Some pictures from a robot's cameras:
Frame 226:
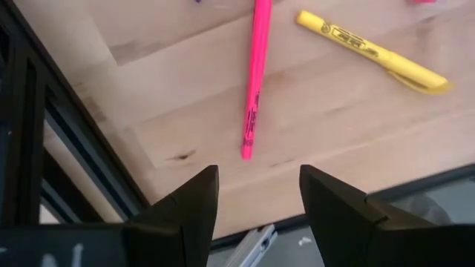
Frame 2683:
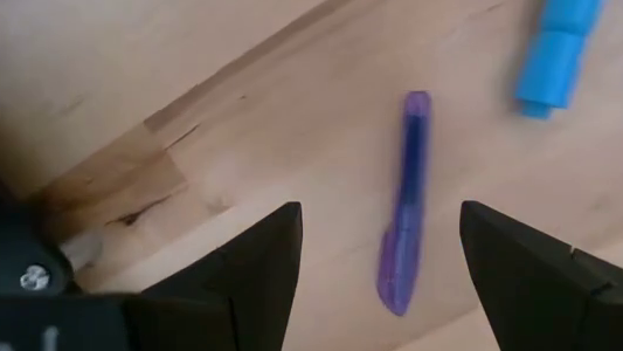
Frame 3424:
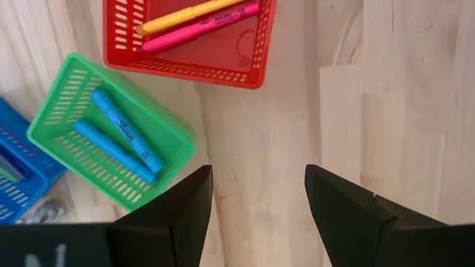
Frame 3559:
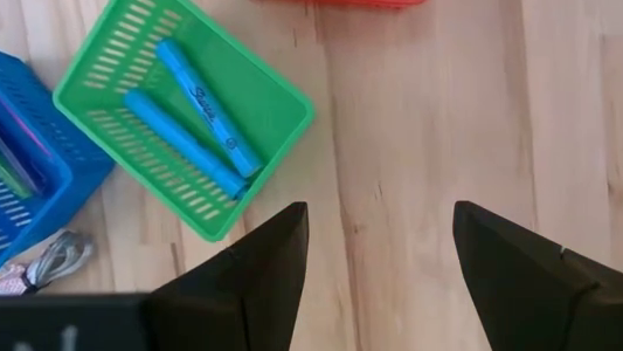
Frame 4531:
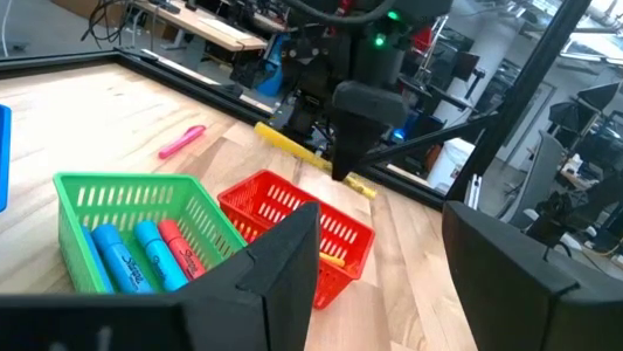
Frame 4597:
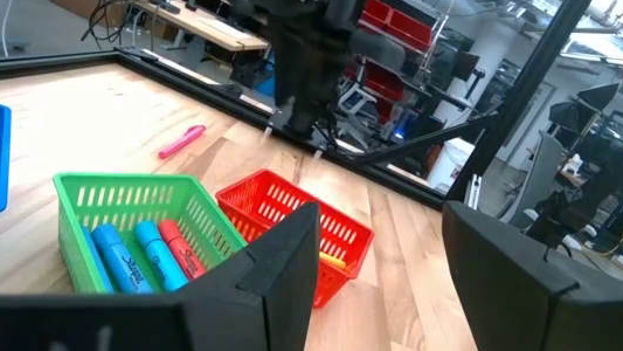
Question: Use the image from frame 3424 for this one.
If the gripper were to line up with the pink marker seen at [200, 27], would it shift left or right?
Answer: Left

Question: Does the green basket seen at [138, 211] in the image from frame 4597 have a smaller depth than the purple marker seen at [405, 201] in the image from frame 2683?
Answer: No

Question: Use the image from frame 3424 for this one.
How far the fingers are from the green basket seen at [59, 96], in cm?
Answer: About 24.8cm

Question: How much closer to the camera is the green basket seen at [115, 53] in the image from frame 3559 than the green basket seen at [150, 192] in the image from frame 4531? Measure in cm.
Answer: 7.0cm

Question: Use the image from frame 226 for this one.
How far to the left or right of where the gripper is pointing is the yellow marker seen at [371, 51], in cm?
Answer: Right by 8.7cm

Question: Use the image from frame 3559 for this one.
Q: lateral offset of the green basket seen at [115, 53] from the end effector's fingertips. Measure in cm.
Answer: Left by 17.5cm

